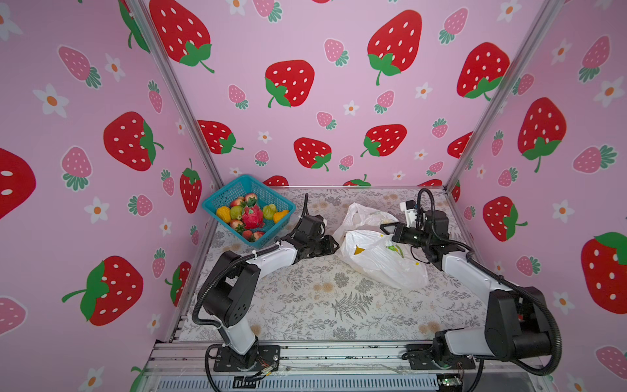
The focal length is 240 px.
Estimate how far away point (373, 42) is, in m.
0.79
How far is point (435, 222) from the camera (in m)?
0.68
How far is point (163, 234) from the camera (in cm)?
82.3
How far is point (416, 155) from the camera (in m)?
1.14
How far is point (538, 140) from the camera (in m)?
0.75
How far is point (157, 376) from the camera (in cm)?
72.9
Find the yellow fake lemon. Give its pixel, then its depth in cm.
(224, 212), 106.7 cm
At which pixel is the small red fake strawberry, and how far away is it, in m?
(238, 225), 1.024 m
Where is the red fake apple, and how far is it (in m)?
(236, 203), 1.110 m
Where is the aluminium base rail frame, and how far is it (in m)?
(389, 366), 0.745 m
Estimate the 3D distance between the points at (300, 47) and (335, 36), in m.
0.12
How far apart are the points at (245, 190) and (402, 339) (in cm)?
92.4
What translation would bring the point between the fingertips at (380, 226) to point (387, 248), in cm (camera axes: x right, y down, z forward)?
0.8, 6.9, -6.3
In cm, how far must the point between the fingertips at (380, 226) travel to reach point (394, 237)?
9.7
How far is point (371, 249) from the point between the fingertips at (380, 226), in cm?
12.4
